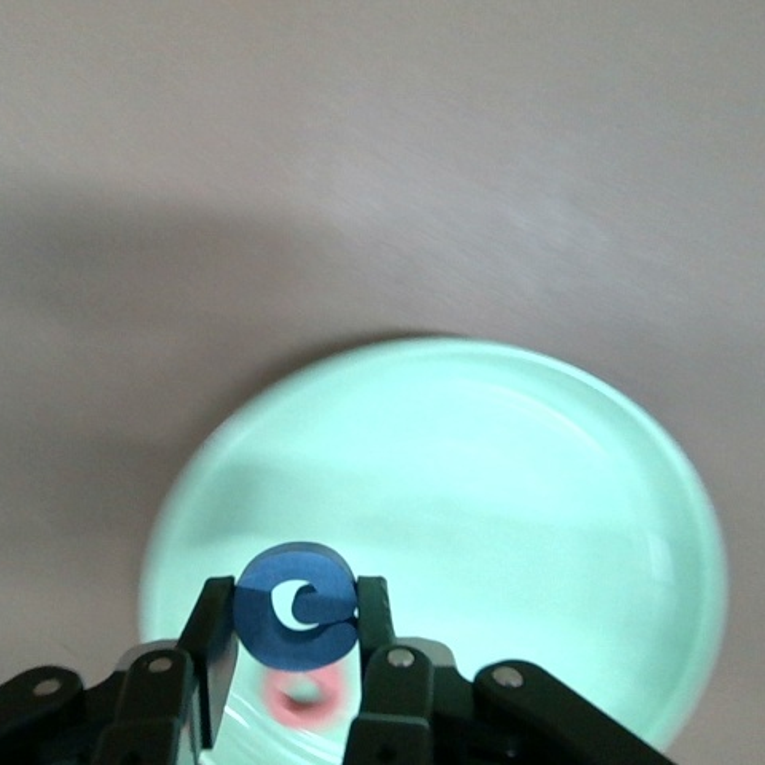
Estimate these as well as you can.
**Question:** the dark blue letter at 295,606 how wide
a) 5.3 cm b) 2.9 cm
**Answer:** b

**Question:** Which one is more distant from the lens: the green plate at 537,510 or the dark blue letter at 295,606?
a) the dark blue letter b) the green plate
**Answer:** b

